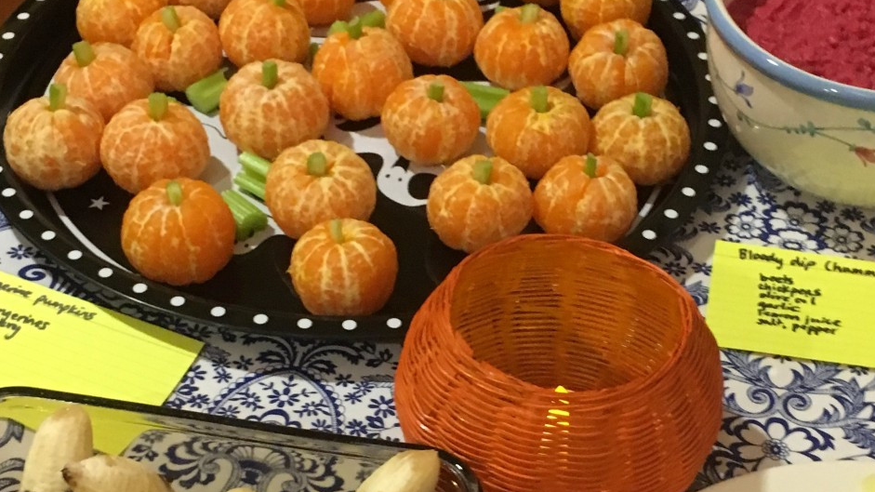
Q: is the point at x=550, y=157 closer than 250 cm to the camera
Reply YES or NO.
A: YES
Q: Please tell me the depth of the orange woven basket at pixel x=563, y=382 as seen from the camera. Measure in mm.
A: 969 mm
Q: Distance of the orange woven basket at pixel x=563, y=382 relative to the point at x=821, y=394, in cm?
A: 14.0 cm
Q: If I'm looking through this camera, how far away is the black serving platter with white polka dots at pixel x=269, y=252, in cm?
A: 107.3 cm
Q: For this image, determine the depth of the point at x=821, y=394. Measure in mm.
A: 1009 mm
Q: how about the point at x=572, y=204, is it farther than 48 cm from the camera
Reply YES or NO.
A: YES
